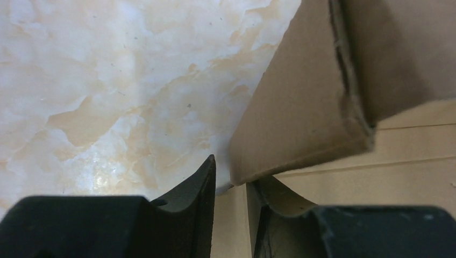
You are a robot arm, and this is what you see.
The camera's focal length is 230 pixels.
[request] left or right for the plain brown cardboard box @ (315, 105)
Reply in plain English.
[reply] Right.
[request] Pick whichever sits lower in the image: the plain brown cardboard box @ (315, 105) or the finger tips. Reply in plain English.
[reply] The finger tips are lower in the image.
